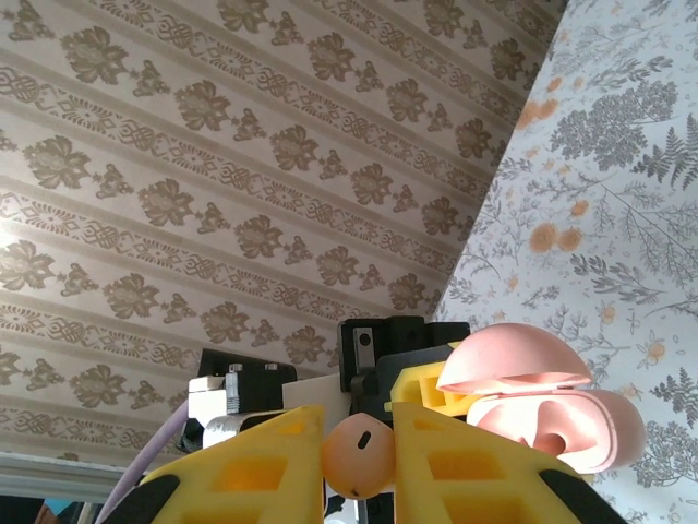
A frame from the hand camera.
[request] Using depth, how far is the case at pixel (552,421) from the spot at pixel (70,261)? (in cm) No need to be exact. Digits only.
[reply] 62
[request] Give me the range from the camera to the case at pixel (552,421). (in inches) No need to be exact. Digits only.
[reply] 5
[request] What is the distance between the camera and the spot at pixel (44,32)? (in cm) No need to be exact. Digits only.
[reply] 50
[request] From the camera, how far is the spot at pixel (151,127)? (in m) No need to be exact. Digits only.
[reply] 0.56
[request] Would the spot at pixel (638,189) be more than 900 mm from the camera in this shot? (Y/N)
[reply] N
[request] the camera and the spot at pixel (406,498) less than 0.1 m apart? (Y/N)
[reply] Y
